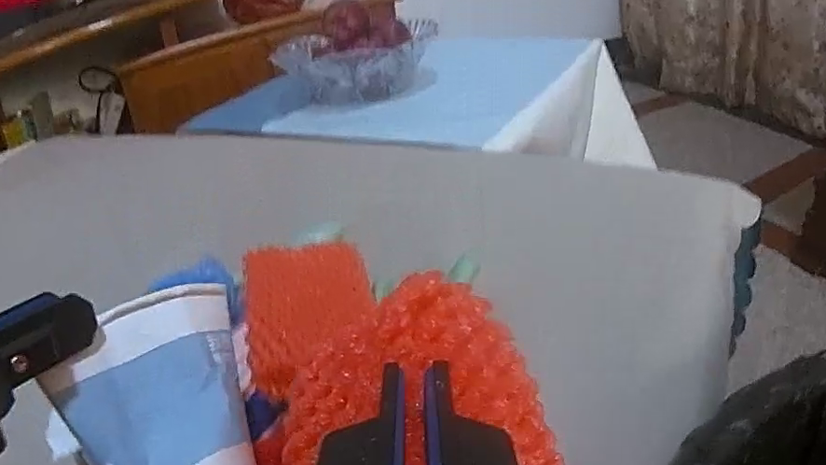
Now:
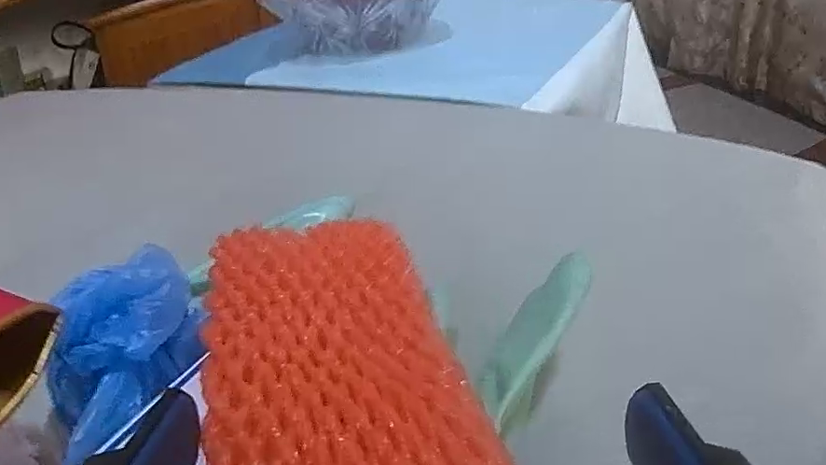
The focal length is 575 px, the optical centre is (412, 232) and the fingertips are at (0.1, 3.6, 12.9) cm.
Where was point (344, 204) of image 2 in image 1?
[335, 228]
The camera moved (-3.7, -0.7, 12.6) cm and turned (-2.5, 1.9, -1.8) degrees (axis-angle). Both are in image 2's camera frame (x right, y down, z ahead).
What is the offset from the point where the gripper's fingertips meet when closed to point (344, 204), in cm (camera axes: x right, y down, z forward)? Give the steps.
In image 1: (335, 228)
Lens distortion: small
Without the rotation = (335, 228) rotated by (2.5, -1.9, 1.8) degrees = (316, 200)
Disparity in x = 316 - 344 = -28 px
Pixels from centre = 316 - 412 = -96 px
Depth = (focal length * move right - pixels from centre * move ahead) / disparity = (575 * (-3.7) - (-96) * 12.6) / (-28) = (-2127.5 - (-1209.6)) / (-28) = -917.9 / (-28) = 32.8 cm
Right of the camera = (x - centre x) * depth / focal length = (344 - 412) * 32.8 / 575 = -3.9 cm
Down from the camera = (y - centre y) * depth / focal length = (204 - 232) * 32.8 / 575 = -1.6 cm
Offset = (right, down, depth) - fingertips = (-3.9, -1.6, 32.8) - (0.1, 3.6, 12.9) = (-4.0, -5.2, 19.9) cm
Between the fingers? no
